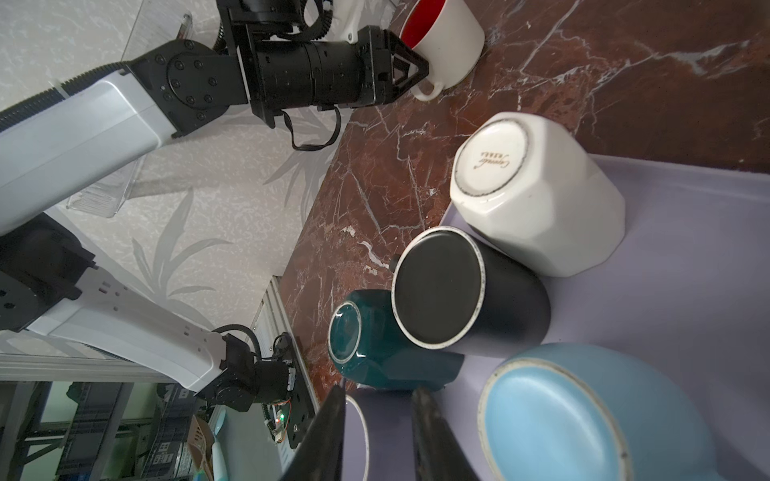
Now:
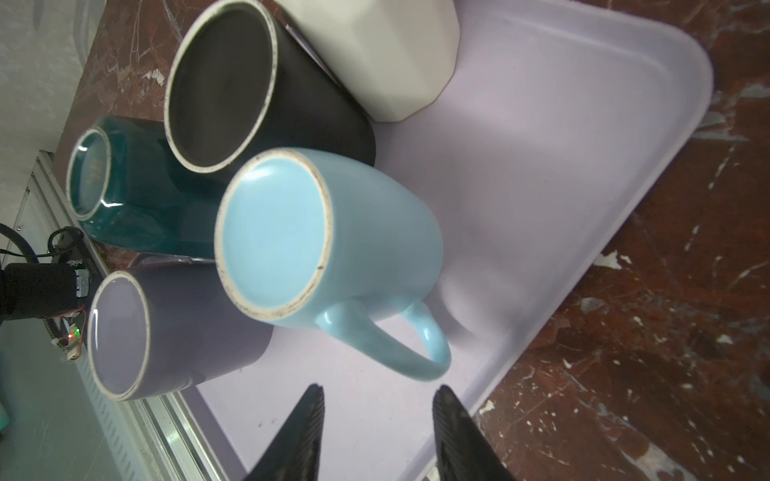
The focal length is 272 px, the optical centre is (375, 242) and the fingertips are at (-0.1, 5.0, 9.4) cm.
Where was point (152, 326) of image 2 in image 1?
[370, 449]
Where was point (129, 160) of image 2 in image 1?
[370, 326]
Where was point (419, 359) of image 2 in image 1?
out of view
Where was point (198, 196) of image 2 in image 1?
[403, 347]
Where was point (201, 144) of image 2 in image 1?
[420, 323]
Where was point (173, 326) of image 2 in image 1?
[383, 451]
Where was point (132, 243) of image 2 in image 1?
[363, 380]
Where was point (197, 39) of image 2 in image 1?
[413, 251]
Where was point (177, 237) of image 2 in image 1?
[387, 376]
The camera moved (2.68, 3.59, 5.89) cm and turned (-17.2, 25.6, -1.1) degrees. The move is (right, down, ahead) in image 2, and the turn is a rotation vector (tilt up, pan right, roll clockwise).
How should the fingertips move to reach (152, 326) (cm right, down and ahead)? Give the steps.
Match in image 1: (370, 449)
Lens distortion: small
With the camera's turn undone = (370, 449) rotated by (17.2, -25.6, 1.1) degrees = (247, 354)
Parallax in x = 247 - 152 = 95 px
Pixels from centre = 247 - 375 = -128 px
Depth = (focal length × move right - pixels from centre × move ahead) / parallax = (272 × 2.68 - (-128) × 5.89) / 95 = (728.96 - (-753.92)) / 95 = 1482.88 / 95 = 15.6 cm
Right of the camera ≈ -12.8 cm
Down from the camera ≈ 4.5 cm
Offset = (right, down, depth) - fingertips = (-12.8, 4.5, 15.6) - (-0.1, 5.0, 9.4) = (-12.7, -0.5, 6.2) cm
Between the fingers? no
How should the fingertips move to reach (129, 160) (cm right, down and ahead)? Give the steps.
Match in image 1: (370, 326)
Lens distortion: small
With the camera's turn undone = (370, 326) rotated by (17.2, -25.6, 1.1) degrees = (240, 244)
Parallax in x = 240 - 129 = 111 px
Pixels from centre = 240 - 375 = -135 px
Depth = (focal length × move right - pixels from centre × move ahead) / parallax = (272 × 2.68 - (-135) × 5.89) / 111 = (728.96 - (-795.15)) / 111 = 1524.11 / 111 = 13.7 cm
Right of the camera ≈ -12.4 cm
Down from the camera ≈ -3.9 cm
Offset = (right, down, depth) - fingertips = (-12.4, -3.9, 13.7) - (-0.1, 5.0, 9.4) = (-12.3, -8.9, 4.3) cm
Between the fingers? no
